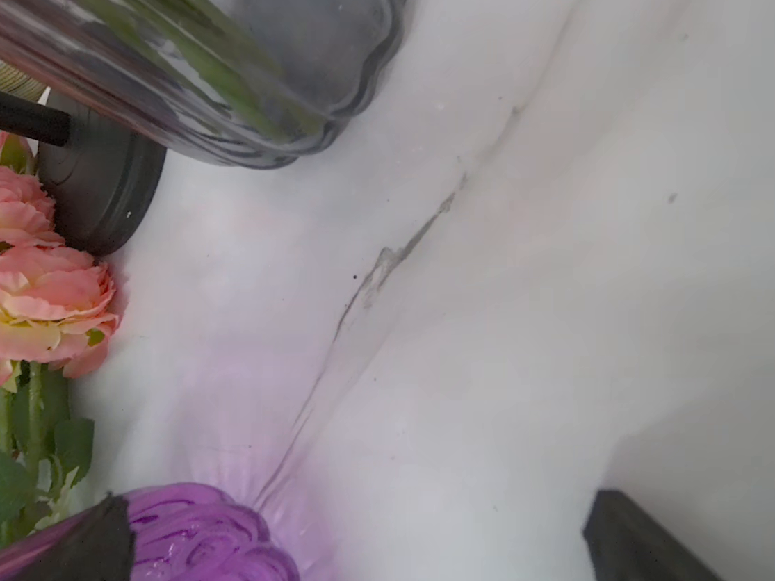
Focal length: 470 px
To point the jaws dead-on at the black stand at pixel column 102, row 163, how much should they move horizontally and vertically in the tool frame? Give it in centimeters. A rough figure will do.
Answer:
To center the black stand at pixel column 102, row 163 on the tool axis, the gripper moves 12 centimeters to the left and 3 centimeters up.
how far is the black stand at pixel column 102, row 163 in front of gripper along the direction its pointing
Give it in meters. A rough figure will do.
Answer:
That'd be 0.15 meters.
